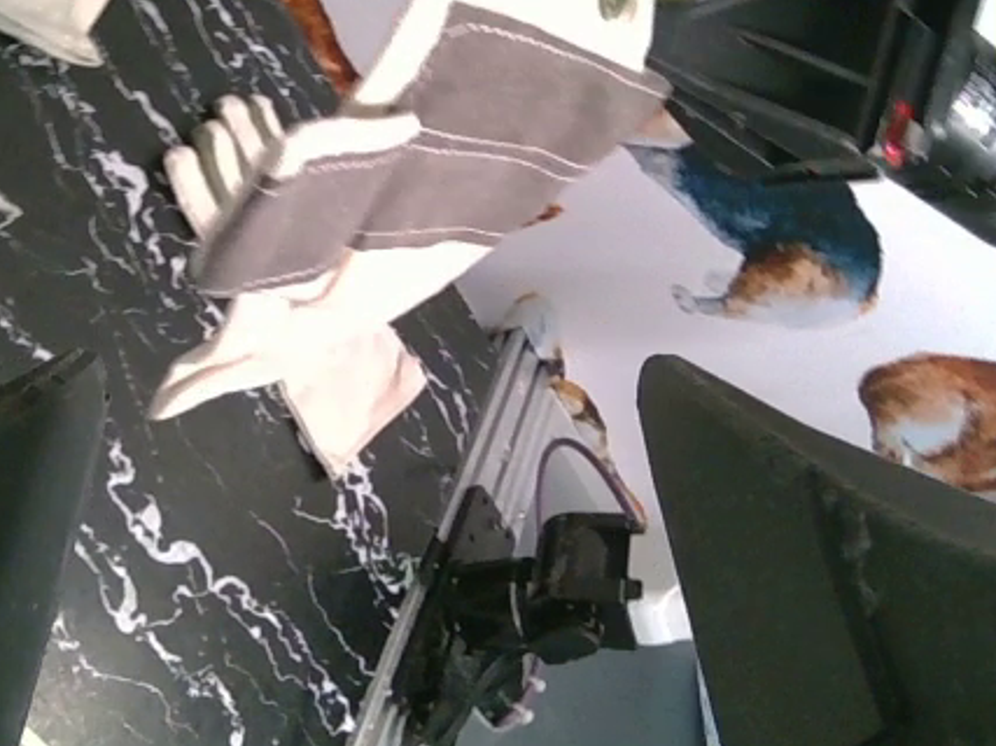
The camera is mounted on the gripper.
**Should the jaws be shifted right to match up with the work glove at pixel column 509, row 80? Reply YES or NO.**
YES

**Distance from the jaw tips to the work glove at pixel column 509, row 80 along the approach axis?**
0.112 metres

